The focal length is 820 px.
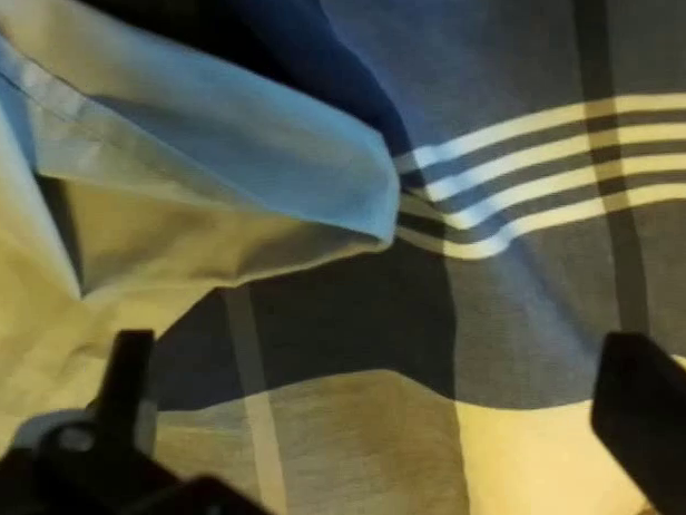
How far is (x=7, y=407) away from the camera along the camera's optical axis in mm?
284

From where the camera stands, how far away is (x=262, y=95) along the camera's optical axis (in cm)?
22.9

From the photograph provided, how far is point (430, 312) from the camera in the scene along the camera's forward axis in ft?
0.92

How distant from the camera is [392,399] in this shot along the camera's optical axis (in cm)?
29.8

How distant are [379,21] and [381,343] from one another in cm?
10.8

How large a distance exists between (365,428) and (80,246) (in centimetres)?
12.3

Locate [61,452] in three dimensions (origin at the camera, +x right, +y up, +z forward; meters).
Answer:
(-0.038, -0.027, 0.107)

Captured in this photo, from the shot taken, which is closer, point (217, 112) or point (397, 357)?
point (217, 112)

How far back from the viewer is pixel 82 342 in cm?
27.5

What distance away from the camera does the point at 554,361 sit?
11.27 inches

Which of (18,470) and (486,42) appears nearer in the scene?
(18,470)

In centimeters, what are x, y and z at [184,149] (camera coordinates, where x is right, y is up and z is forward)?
(-4.6, 3.1, 23.4)

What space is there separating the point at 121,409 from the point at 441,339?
0.18 metres

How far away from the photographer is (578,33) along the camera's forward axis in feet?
0.83

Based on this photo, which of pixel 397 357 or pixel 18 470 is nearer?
pixel 18 470

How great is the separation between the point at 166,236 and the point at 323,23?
3.19 inches

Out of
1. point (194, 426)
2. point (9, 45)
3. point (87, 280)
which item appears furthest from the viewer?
point (194, 426)

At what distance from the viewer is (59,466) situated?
0.10m

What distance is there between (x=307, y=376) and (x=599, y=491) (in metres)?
0.12

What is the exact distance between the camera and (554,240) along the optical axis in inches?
10.86

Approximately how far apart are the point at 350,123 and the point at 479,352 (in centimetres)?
9.7

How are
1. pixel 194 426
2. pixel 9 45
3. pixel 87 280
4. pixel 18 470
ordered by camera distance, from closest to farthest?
1. pixel 18 470
2. pixel 9 45
3. pixel 87 280
4. pixel 194 426

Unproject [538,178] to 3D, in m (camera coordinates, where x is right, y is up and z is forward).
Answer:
(0.059, 0.024, 0.267)
